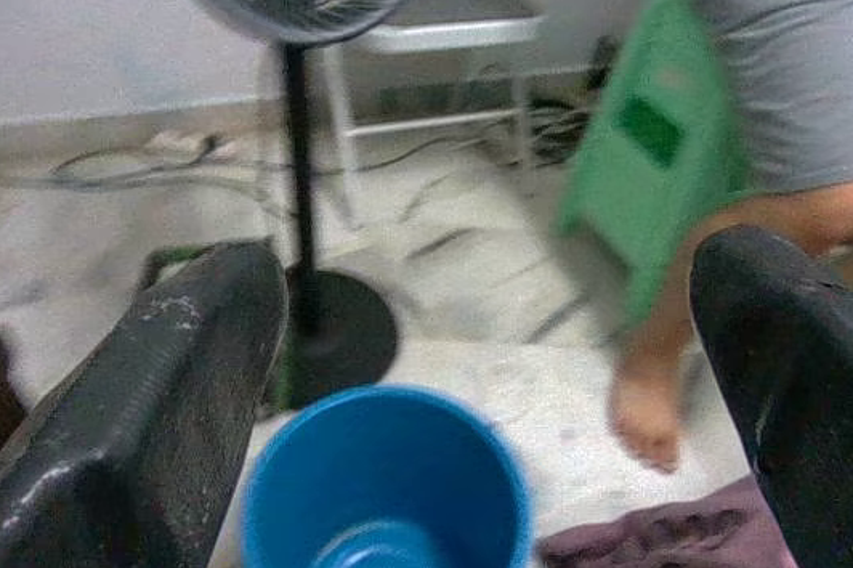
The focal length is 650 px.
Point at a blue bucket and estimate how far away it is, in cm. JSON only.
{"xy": [387, 514], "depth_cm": 83.3}
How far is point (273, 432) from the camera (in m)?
0.916
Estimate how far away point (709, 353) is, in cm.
9.7
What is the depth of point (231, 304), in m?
0.079
